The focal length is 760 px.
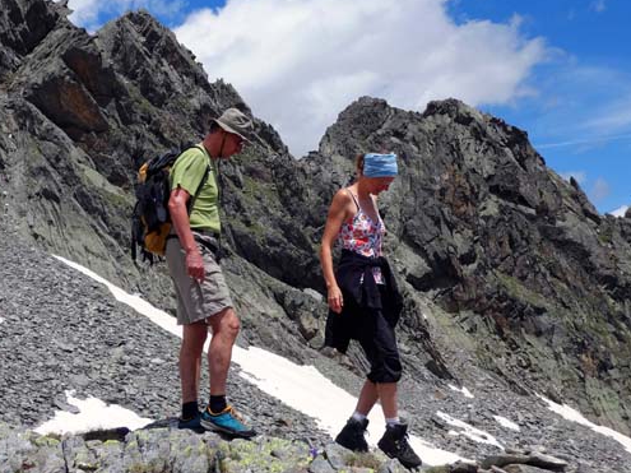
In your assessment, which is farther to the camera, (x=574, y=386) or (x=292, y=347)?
(x=574, y=386)

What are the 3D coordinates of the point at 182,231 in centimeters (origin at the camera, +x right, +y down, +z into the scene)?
(-153, -6, 876)

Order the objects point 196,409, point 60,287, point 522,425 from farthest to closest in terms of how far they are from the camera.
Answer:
point 522,425, point 60,287, point 196,409

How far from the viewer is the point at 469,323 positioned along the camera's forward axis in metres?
79.0

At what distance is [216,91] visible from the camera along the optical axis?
77.6 m

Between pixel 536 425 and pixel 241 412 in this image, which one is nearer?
pixel 241 412

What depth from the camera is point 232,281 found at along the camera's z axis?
55209 millimetres

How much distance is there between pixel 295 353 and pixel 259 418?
18.4 metres

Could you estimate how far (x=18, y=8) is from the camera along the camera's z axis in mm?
62433

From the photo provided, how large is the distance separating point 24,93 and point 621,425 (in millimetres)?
62513

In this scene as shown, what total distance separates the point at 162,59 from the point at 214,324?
65737 mm

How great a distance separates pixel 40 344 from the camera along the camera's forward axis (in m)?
29.8

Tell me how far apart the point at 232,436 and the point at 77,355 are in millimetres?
22408

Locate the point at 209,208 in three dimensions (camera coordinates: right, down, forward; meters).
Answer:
(-1.31, -0.35, 9.38)

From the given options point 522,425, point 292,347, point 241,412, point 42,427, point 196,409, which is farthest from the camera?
point 522,425

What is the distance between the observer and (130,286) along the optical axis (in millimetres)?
46724

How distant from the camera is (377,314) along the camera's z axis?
951 cm

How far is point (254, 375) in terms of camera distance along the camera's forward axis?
38251 millimetres

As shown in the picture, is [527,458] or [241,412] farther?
[241,412]

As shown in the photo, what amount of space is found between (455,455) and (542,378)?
41.3 meters

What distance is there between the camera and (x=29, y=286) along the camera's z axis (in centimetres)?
3793

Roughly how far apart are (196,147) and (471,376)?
61871 mm

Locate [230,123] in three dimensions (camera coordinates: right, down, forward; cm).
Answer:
(-106, -140, 936)
